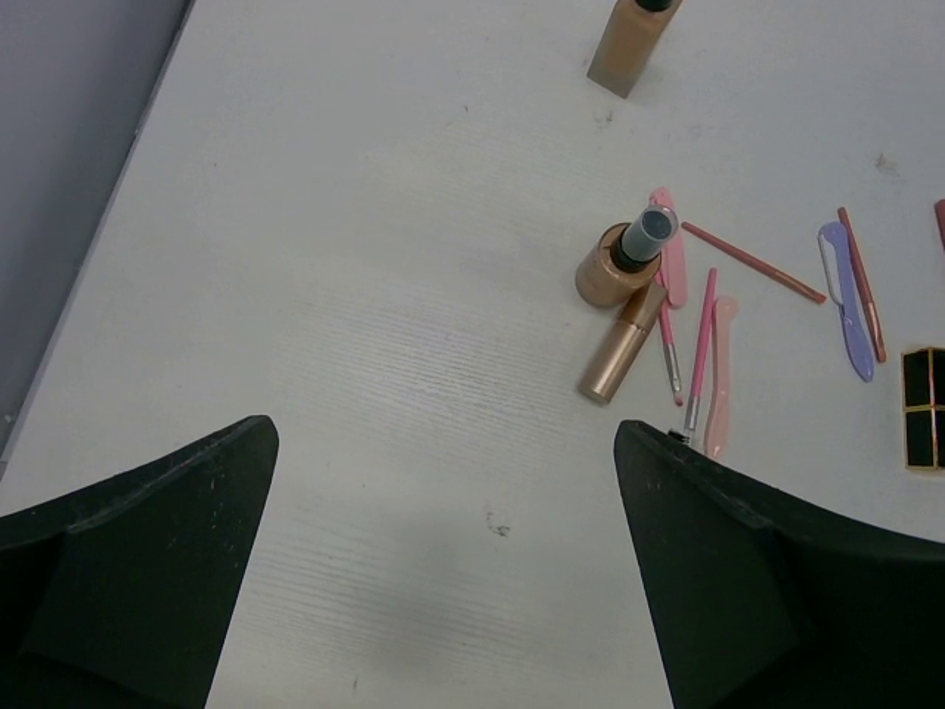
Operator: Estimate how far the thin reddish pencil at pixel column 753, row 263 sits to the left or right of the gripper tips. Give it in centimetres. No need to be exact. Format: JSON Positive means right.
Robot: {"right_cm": 19}
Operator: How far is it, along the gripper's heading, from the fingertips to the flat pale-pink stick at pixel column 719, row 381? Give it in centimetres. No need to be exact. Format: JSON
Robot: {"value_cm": 14}
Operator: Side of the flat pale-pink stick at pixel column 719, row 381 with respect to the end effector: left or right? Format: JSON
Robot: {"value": "right"}
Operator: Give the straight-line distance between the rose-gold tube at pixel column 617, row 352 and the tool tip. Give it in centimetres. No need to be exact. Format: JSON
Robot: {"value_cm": 21}
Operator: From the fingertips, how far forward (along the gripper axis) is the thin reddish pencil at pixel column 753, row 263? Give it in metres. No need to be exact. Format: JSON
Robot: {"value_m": 0.20}
